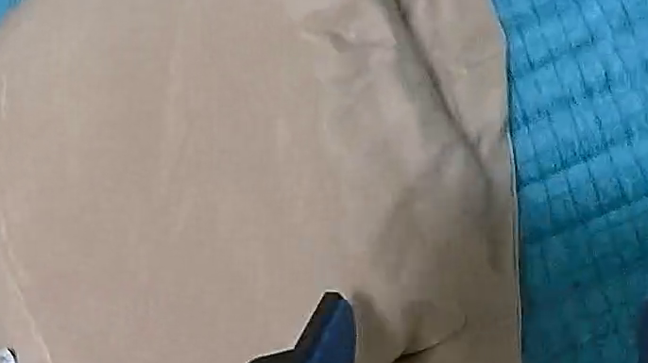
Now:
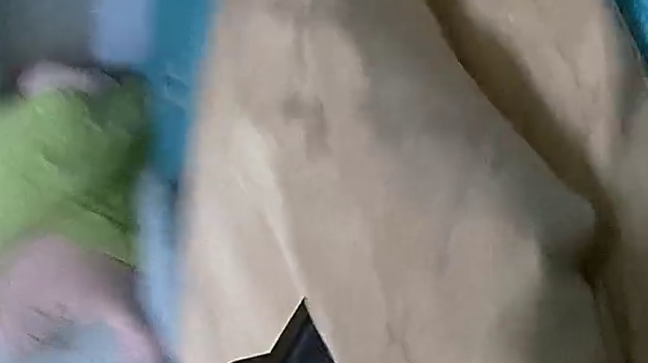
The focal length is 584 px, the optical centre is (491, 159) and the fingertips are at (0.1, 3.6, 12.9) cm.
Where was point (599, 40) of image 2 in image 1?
[497, 98]
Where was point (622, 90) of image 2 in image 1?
[499, 130]
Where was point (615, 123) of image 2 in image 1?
[492, 144]
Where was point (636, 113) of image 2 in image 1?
[499, 138]
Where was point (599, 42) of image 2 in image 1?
[497, 100]
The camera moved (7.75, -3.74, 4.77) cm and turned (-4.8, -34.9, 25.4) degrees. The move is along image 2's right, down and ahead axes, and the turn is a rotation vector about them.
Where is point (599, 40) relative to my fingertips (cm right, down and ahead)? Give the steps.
In image 1: (497, 98)
Lens distortion: small
With the camera's turn undone = (497, 98) rotated by (4.8, 34.9, -25.4) degrees = (846, -57)
Shift in x = 846 - 599 = 247 px
Pixels from centre = 846 - 491 = 355 px
Depth = (focal length * move right - pixels from centre * move ahead) / shift = (584 * 7.75 - 355 * 4.77) / 247 = (4526 - 1693.35) / 247 = 2832.65 / 247 = 11.5 cm
Right of the camera = (x - centre x) * depth / focal length = (599 - 491) * 11.5 / 584 = 2.1 cm
Down from the camera = (y - centre y) * depth / focal length = (40 - 159) * 11.5 / 584 = -2.3 cm
From the fingertips = (right, down, depth) - fingertips = (2.1, -2.3, 11.5) - (0.1, 3.6, 12.9) = (2.0, -5.9, -1.4) cm
Between the fingers? no
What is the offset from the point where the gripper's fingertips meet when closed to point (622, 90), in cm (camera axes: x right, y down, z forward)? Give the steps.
In image 1: (499, 130)
Lens distortion: small
With the camera's turn undone = (499, 130) rotated by (4.8, 34.9, -25.4) degrees = (866, -24)
Shift in x = 866 - 622 = 244 px
Pixels from centre = 866 - 491 = 375 px
Depth = (focal length * move right - pixels from centre * move ahead) / shift = (584 * 7.75 - 375 * 4.77) / 244 = (4526 - 1788.75) / 244 = 2737.25 / 244 = 11.2 cm
Right of the camera = (x - centre x) * depth / focal length = (622 - 491) * 11.2 / 584 = 2.5 cm
Down from the camera = (y - centre y) * depth / focal length = (90 - 159) * 11.2 / 584 = -1.3 cm
From the fingertips = (right, down, depth) - fingertips = (2.5, -1.3, 11.2) - (0.1, 3.6, 12.9) = (2.4, -4.9, -1.7) cm
Between the fingers? no
